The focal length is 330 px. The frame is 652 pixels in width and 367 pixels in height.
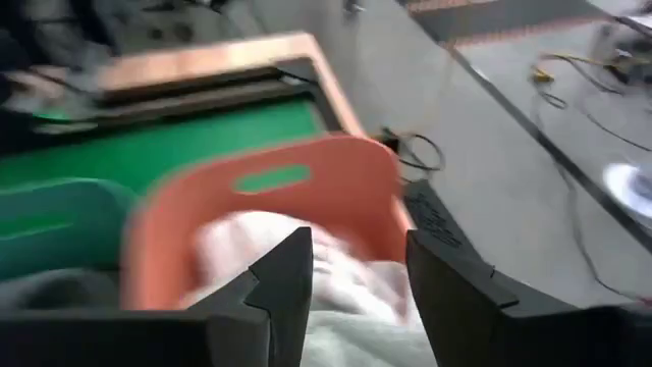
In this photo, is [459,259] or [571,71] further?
[571,71]

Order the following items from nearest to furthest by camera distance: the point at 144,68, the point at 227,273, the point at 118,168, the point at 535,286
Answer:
1. the point at 227,273
2. the point at 118,168
3. the point at 144,68
4. the point at 535,286

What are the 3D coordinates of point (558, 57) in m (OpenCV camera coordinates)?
(1.556, -0.867, 2.232)

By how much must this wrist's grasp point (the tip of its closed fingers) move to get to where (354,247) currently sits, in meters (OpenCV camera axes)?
(0.011, 0.038, 0.194)

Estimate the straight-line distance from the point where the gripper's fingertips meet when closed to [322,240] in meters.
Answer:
0.161

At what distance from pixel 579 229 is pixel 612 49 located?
1681 millimetres

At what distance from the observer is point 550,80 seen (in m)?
2.057

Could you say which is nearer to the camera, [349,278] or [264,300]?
[264,300]

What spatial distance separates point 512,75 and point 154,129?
224.0 centimetres

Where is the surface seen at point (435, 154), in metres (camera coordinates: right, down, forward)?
(0.520, -0.150, 1.638)

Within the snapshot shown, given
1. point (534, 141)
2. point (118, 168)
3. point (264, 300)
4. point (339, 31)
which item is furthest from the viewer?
point (339, 31)

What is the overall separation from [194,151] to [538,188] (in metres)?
1.589

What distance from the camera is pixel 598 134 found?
1763 mm

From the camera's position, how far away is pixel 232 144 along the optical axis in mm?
417

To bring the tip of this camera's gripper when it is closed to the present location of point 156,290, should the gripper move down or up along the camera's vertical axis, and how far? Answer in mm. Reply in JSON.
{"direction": "down", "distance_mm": 49}

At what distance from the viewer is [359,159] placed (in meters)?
0.263

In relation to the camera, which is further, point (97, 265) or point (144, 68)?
point (144, 68)

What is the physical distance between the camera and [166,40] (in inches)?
79.44

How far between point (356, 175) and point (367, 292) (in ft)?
0.295

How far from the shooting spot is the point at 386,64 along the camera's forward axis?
2.104 metres

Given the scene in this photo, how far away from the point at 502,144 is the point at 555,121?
0.403 metres

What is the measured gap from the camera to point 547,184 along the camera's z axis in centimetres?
153.7

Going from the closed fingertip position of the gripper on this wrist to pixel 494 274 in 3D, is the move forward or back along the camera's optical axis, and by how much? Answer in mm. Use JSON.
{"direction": "back", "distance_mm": 36}

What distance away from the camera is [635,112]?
6.176 ft

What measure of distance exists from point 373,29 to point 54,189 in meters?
2.463

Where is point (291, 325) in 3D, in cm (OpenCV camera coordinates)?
(-0.9, 3.2, 7.4)

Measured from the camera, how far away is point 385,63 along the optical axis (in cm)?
210.3
